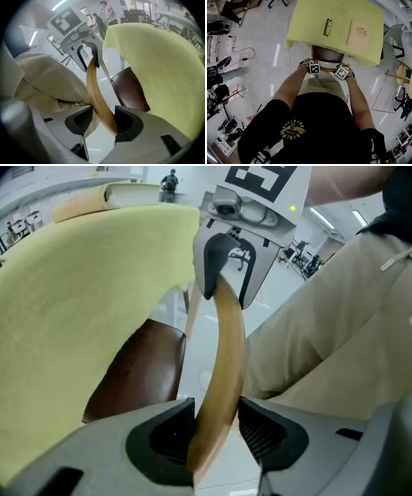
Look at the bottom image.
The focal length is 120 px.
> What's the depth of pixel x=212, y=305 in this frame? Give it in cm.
128.1 cm.
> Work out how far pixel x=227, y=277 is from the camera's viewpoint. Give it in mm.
1691 mm.
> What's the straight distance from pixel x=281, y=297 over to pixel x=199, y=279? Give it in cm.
219.2 cm.
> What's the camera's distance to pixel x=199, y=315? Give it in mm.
1172 mm.
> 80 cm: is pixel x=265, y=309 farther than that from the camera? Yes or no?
Yes.
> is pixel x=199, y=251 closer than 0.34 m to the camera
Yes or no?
Yes.
